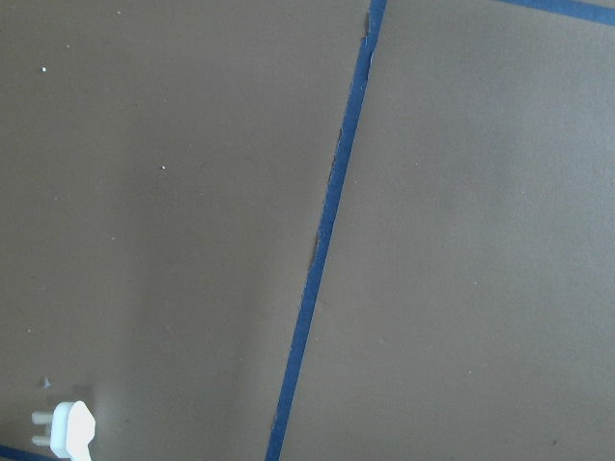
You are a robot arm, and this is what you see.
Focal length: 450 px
Find the distance between the spot at pixel (0, 420) and the camera. Answer in centimeters. Round it. Digits only.
Answer: 34
please estimate depth for the spot at pixel (444, 40)
Answer in centimeters. Round it. Digits only.
Answer: 29
Work out how far the spot at pixel (167, 336) is from the camera's viewpoint. Answer in centimeters. Round it. Digits only.
Answer: 32
Distance from camera to the spot at pixel (150, 94): does it exceed 49 cm? (yes/no)
Answer: no
